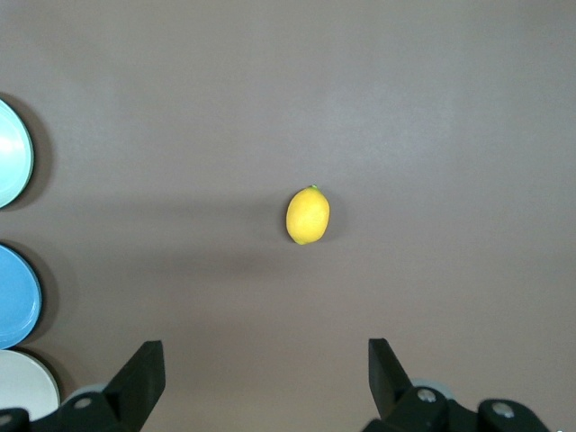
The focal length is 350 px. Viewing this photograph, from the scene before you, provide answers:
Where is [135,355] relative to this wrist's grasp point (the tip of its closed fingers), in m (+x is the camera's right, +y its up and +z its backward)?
(-0.049, 0.006, 0.031)

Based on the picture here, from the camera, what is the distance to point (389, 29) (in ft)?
1.708

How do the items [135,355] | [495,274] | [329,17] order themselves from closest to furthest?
[135,355]
[329,17]
[495,274]

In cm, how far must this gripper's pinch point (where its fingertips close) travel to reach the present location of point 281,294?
44.1

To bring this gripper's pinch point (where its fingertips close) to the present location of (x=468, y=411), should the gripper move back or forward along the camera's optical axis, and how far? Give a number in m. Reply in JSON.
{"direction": "back", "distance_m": 0.058}

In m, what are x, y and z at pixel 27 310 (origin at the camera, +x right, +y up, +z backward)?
(-0.453, -0.161, -0.595)

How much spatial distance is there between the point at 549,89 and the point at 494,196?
17.7 centimetres

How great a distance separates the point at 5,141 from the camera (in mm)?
546

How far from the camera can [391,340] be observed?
1.971ft

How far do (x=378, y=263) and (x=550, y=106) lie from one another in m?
0.355

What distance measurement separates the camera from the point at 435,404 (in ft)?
0.327

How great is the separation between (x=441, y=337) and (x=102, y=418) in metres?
0.608

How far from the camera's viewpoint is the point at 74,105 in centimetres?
56.0

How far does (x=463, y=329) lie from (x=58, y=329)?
717mm

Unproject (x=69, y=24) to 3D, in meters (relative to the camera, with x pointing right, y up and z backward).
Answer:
(-0.345, 0.302, -0.540)

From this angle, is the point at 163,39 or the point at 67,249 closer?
the point at 163,39

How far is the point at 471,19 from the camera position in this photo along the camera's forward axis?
1.685 ft

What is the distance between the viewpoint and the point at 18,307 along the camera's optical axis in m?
0.597

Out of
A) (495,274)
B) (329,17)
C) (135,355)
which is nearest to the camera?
(135,355)

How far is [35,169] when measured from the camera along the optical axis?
58.0 cm

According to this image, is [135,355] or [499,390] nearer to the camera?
[135,355]

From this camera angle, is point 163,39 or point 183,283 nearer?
point 163,39

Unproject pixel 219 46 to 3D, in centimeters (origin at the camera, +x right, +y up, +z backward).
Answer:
(-11.0, 26.5, -53.6)

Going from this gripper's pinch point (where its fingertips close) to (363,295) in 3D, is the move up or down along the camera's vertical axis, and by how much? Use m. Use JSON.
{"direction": "down", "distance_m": 0.073}

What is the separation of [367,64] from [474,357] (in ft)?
1.714

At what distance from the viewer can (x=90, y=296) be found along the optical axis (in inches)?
24.15

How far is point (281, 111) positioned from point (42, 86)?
38.7 centimetres
